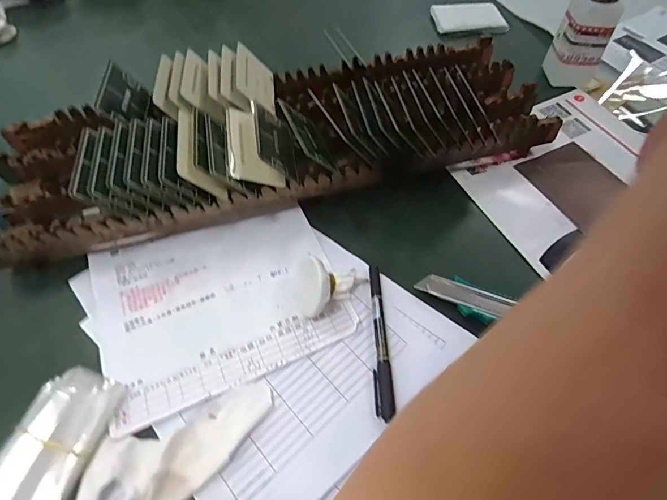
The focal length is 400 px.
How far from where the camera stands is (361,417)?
1.020ft

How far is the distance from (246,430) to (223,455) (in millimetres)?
22

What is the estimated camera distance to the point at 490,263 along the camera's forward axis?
0.383 m

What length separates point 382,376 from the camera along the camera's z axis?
0.322 metres

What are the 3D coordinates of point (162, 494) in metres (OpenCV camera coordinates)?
(-0.119, 0.171, 0.287)

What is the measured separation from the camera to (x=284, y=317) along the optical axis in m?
0.360

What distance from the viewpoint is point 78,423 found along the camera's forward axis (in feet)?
1.029

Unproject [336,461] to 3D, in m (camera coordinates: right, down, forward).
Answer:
(0.003, 0.156, 0.295)

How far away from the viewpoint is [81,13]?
0.675 meters

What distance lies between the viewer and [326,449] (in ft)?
0.988

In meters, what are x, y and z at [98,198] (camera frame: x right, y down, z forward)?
(-0.195, -0.043, 0.343)

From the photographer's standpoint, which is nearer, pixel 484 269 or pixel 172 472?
pixel 172 472

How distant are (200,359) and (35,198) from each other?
0.744 feet

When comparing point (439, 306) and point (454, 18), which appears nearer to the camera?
point (439, 306)

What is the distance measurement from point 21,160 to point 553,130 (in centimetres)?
55.7

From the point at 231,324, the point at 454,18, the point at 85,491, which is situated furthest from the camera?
the point at 454,18

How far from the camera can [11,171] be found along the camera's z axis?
1.399 ft

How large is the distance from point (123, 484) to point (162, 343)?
0.346 ft

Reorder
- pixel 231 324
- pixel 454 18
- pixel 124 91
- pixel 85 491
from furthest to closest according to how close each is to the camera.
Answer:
1. pixel 454 18
2. pixel 124 91
3. pixel 231 324
4. pixel 85 491

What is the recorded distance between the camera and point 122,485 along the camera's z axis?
0.948 ft

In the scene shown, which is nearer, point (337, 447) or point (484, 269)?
point (337, 447)

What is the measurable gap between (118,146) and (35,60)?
1.286 feet

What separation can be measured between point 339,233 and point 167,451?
0.235m
